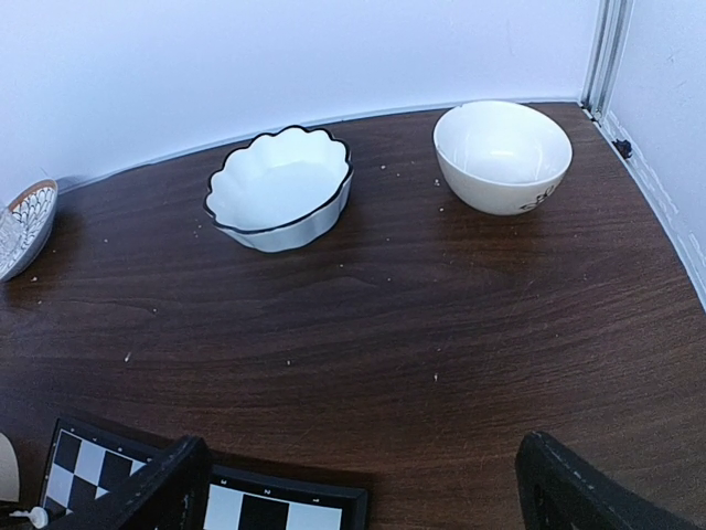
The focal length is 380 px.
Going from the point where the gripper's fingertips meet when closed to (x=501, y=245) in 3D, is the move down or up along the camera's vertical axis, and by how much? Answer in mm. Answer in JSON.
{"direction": "up", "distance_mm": 69}

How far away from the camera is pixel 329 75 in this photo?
0.41 meters

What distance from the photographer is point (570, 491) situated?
0.211 ft

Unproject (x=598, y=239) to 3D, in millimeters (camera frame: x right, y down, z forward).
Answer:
(213, -21, 285)

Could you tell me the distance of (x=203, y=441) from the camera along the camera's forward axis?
8.78 inches

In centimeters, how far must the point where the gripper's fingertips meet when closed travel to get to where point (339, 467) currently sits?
14.9

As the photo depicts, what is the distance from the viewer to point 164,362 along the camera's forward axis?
0.28m

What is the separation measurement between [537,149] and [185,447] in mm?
337

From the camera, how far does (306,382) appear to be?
25.6 cm

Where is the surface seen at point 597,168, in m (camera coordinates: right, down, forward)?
(0.253, -0.100, 0.333)

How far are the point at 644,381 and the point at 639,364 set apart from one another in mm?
14

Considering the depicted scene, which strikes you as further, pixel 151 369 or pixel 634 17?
pixel 634 17

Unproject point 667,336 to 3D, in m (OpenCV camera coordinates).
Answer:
(0.246, 0.058, 0.223)

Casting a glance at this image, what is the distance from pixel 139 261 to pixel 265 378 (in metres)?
0.21

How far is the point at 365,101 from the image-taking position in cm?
44.6

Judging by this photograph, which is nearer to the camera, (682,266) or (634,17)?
(682,266)

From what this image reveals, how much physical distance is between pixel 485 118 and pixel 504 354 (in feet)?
0.69

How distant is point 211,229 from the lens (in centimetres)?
36.2

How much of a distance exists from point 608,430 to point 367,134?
371 millimetres

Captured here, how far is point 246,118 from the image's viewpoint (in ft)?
1.48

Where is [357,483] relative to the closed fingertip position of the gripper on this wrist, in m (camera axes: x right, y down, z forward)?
(-0.002, 0.086, 0.119)

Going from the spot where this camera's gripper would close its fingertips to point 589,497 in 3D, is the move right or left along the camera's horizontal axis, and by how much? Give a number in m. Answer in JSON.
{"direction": "right", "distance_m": 0.048}

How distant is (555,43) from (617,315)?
1.144 feet

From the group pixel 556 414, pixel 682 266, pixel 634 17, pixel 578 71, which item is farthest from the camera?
pixel 578 71

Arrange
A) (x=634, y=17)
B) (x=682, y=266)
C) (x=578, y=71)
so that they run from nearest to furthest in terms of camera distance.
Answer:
(x=682, y=266), (x=634, y=17), (x=578, y=71)

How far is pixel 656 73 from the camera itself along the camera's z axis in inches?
11.75
